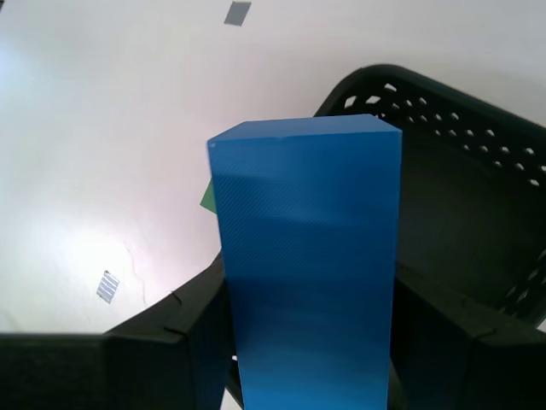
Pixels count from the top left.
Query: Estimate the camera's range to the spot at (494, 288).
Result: It's about 25.1 centimeters away.
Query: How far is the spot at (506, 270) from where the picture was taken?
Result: Estimated at 25.0 centimeters.
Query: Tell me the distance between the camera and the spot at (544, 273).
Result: It's 22.9 centimeters away.
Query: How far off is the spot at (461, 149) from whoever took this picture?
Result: It's about 27.0 centimeters away.
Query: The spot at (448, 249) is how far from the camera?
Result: Maybe 26.7 centimeters.
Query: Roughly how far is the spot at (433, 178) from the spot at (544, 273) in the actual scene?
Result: It's about 10.0 centimeters.
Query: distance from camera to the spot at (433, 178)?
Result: Close to 27.7 centimeters.
